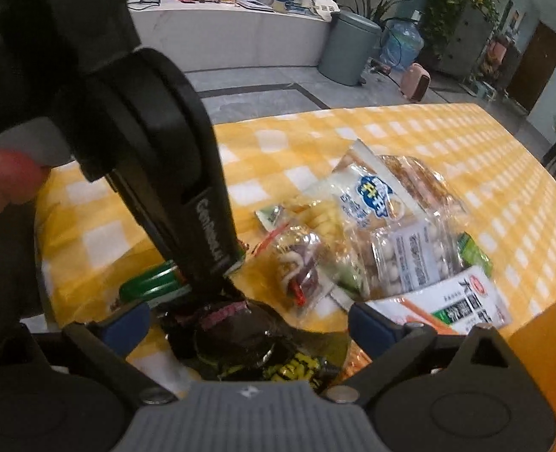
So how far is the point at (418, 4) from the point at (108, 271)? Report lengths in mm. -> About 2948 mm, straight-line.
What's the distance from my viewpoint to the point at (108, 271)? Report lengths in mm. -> It's 177 mm away.
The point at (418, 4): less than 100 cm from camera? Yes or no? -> no
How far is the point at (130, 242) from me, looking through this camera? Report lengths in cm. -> The depth is 19.5 cm.
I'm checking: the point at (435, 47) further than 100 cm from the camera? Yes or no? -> yes
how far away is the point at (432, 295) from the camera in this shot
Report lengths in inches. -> The camera is 8.0 in from the point at (432, 295).
